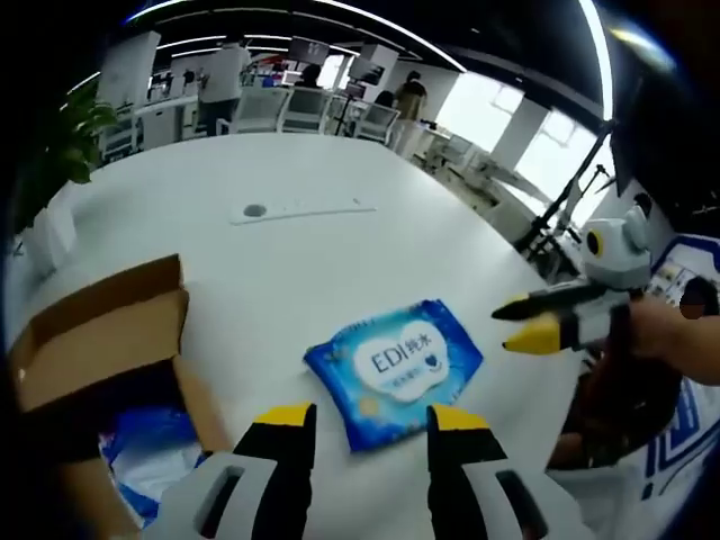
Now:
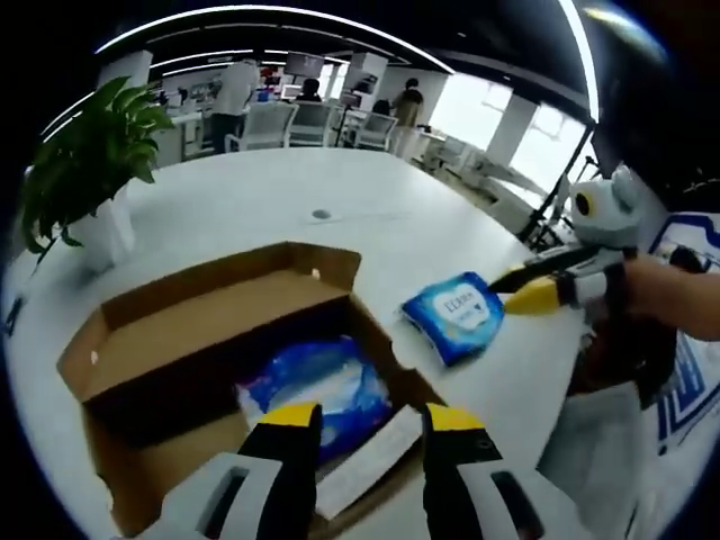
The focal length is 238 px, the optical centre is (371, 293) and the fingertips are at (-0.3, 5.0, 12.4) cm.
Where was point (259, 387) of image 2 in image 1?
[111, 443]
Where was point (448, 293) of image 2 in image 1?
[385, 337]
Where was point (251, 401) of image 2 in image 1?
[104, 454]
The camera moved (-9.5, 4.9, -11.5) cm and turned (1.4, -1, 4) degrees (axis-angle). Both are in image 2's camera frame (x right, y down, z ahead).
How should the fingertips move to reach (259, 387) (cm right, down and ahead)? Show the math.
Same point in image 1: (111, 443)
Lens distortion: too large to triangulate
Estimated depth ≈ 17.5 cm
Right of the camera ≈ -9.6 cm
Down from the camera ≈ 8.0 cm
From the fingertips = (right, down, depth) - fingertips = (-9.6, 8.0, 17.5) - (-0.3, 5.0, 12.4) = (-9.3, 3.0, 5.1) cm
Between the fingers? no
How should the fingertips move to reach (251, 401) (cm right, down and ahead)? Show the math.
Same point in image 1: (104, 454)
Lens distortion: too large to triangulate
Estimated depth ≈ 16.8 cm
Right of the camera ≈ -10.2 cm
Down from the camera ≈ 9.1 cm
From the fingertips = (right, down, depth) - fingertips = (-10.2, 9.1, 16.8) - (-0.3, 5.0, 12.4) = (-9.9, 4.1, 4.4) cm
Between the fingers? no
